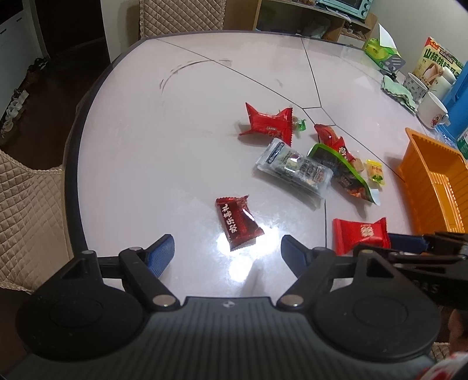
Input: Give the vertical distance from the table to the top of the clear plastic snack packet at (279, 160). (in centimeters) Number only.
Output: 2.5
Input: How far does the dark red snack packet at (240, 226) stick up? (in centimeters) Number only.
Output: 1.7
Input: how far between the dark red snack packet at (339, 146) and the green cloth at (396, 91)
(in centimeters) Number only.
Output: 42.5
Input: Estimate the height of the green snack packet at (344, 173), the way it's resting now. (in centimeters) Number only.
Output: 3.6
